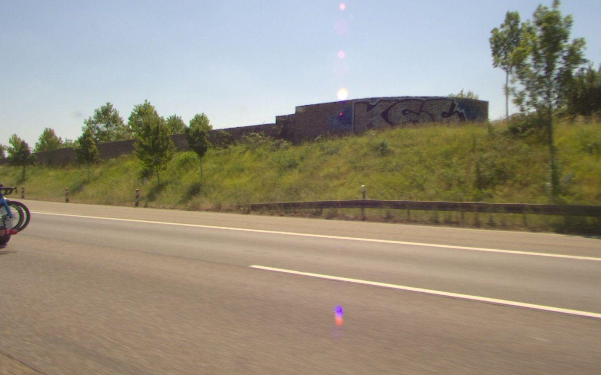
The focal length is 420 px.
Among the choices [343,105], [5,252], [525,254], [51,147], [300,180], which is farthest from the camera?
[51,147]

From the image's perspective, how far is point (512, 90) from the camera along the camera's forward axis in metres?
15.1

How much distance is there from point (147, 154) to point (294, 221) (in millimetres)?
20534

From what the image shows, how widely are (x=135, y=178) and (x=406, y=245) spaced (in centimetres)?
3146

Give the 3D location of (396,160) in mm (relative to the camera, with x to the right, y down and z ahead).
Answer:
(4964, -1309, 21221)

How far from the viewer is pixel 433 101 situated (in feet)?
85.8

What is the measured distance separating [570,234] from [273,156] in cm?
1943

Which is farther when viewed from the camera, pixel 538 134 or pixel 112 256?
pixel 538 134

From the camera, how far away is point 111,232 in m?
12.8

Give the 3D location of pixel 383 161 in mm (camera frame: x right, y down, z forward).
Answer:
(4351, -1323, 21580)

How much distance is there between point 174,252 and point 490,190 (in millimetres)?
12846

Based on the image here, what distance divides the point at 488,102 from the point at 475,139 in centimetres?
979

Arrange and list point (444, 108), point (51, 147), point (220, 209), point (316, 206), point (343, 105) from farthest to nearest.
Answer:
point (51, 147) → point (343, 105) → point (444, 108) → point (220, 209) → point (316, 206)

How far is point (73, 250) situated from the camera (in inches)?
374

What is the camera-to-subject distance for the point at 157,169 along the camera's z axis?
3706cm

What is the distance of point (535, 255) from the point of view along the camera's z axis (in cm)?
831

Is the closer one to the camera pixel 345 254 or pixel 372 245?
pixel 345 254

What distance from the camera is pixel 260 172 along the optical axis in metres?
26.9

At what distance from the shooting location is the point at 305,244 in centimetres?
993

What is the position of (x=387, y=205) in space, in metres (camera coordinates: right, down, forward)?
(3.27, 0.64, 15.47)

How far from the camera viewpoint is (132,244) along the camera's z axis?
10267 millimetres

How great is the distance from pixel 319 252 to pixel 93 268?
13.8 ft

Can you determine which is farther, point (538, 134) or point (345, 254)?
point (538, 134)
